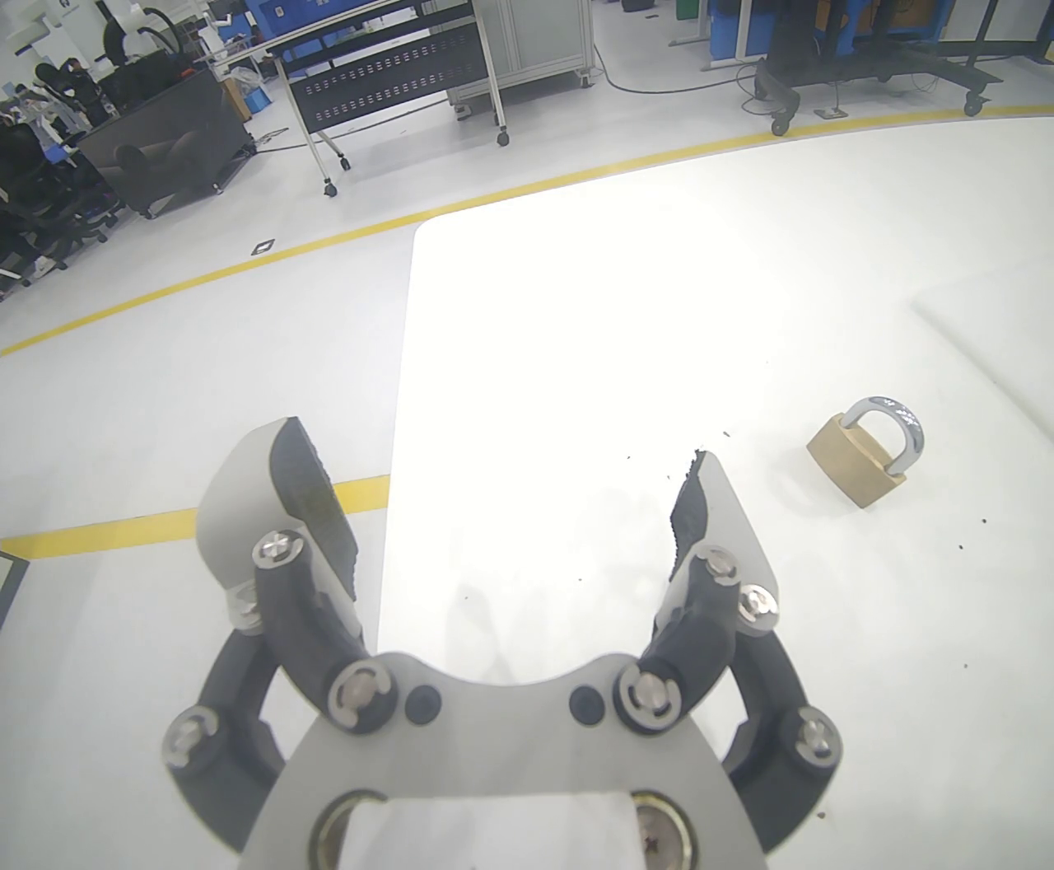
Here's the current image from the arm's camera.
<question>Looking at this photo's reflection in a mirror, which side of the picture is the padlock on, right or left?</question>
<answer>left</answer>
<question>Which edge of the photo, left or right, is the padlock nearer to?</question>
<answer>right</answer>
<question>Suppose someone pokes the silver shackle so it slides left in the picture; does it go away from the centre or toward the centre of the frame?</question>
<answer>toward the centre</answer>
